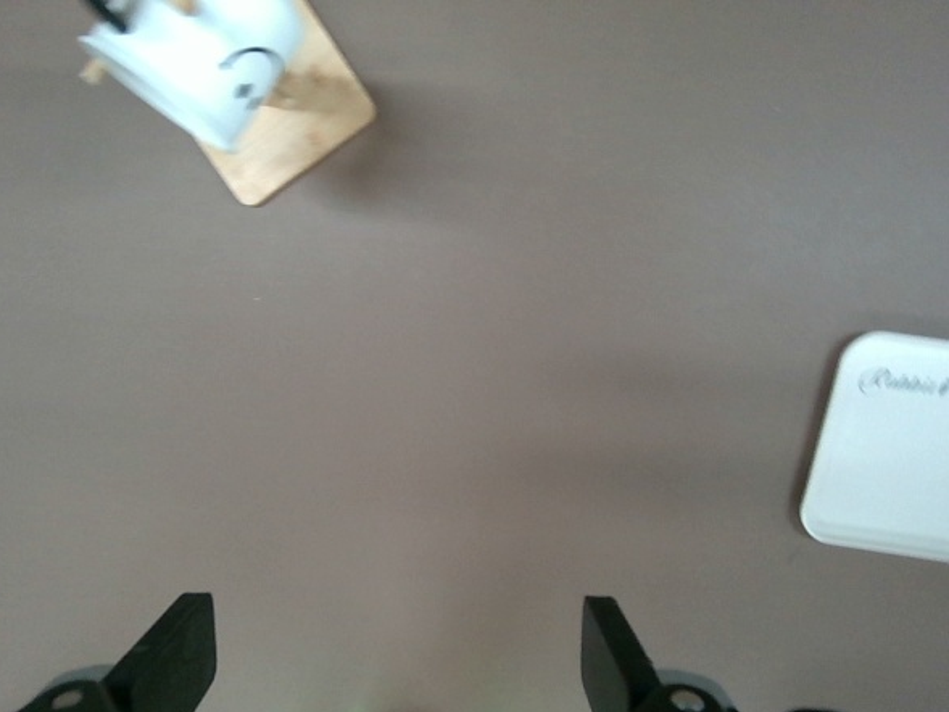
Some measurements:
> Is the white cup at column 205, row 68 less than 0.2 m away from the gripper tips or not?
no
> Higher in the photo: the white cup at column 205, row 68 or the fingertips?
the white cup at column 205, row 68
